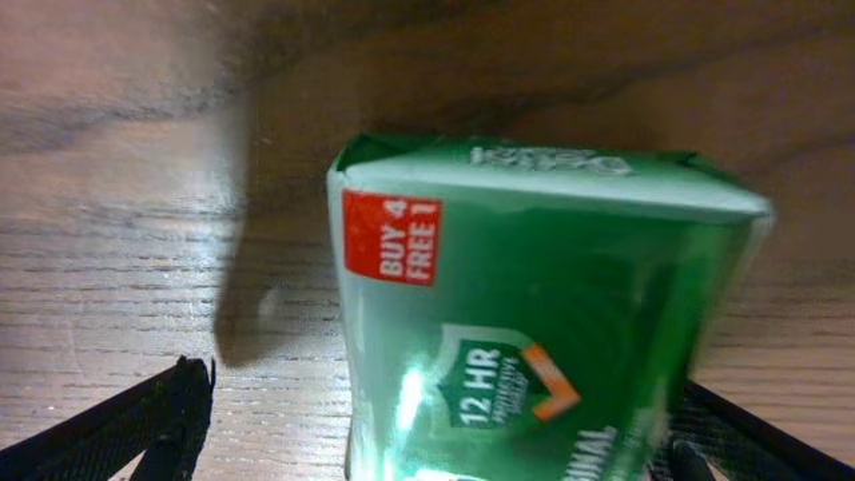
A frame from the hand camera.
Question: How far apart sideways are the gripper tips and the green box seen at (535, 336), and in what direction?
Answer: 1.5 cm right.

